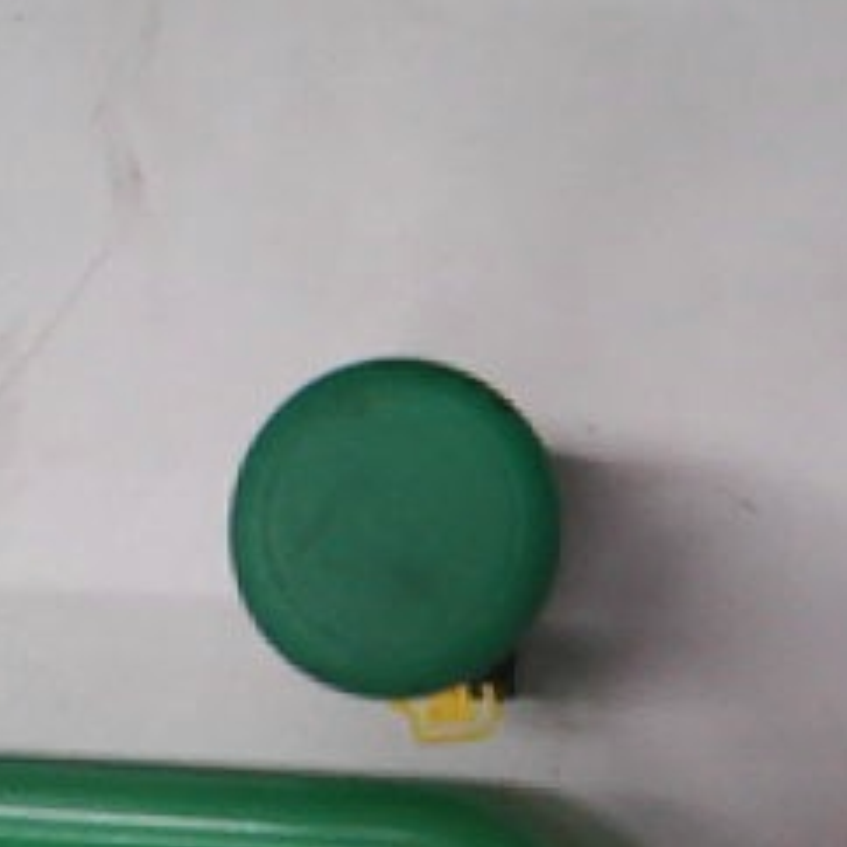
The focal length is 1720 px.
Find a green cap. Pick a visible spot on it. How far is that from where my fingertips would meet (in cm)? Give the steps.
Where the fingertips would meet: pixel (509, 789), depth ~ 11.7 cm
Green cap: pixel (393, 533), depth ~ 19.5 cm
Ahead = object depth - fingertip depth = 19.5 - 11.7 = 7.8 cm
Right of the fingertips ~ -1.1 cm
Down from the fingertips ~ -0.7 cm
Straight-line distance = sqrt(ahead**2 + right**2 + down**2) = sqrt(7.8**2 + (-1.1)**2 + (-0.7)**2) = 7.9 cm
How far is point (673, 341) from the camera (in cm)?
27.5
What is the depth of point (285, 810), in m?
0.234
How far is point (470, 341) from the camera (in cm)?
27.7
